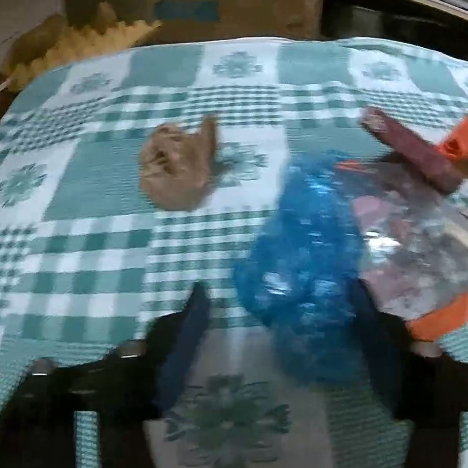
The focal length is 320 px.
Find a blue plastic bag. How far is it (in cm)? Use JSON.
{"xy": [293, 278], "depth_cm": 10.7}
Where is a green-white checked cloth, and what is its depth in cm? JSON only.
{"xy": [50, 255], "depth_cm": 14.1}
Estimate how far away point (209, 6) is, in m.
0.56
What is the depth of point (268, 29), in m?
0.57
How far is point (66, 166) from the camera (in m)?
0.19
